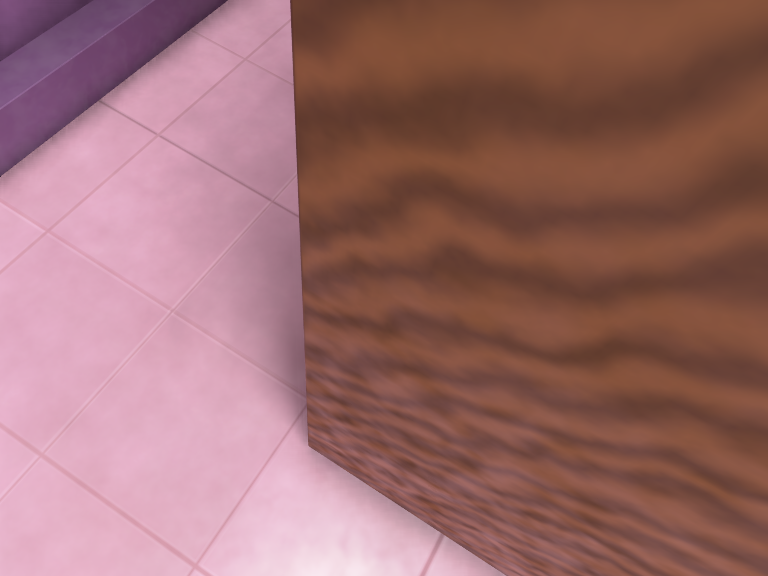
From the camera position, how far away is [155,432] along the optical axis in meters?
0.650

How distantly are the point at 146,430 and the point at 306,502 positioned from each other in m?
0.210

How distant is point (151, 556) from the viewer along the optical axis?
1.937 ft

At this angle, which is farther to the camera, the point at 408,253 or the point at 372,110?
the point at 408,253

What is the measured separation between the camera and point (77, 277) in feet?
2.394

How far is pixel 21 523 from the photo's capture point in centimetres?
59.1

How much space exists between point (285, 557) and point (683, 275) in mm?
582

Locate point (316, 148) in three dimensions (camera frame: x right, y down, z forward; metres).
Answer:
(-0.024, -0.049, 0.190)

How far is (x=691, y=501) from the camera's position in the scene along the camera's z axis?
242mm

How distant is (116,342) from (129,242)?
151mm

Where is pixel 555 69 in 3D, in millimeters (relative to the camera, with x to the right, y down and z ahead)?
(38, -48, 120)

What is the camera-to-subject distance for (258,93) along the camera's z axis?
0.920 m

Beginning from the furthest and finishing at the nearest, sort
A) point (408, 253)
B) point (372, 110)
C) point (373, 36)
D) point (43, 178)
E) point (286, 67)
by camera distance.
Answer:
point (286, 67), point (43, 178), point (408, 253), point (372, 110), point (373, 36)

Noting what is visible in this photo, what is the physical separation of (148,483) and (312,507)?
0.190m

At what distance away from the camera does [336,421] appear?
0.486 metres

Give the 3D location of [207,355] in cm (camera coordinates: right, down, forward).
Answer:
(-22.8, 8.7, 70.1)

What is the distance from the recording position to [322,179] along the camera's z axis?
20.3 centimetres

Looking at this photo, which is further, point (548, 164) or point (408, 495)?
point (408, 495)

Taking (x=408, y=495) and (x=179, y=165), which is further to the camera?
(x=179, y=165)

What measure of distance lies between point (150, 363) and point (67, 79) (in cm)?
45.3

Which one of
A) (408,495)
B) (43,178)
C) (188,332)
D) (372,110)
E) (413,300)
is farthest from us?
(43,178)

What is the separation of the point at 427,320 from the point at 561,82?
138 millimetres

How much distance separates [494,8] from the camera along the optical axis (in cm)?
11.7
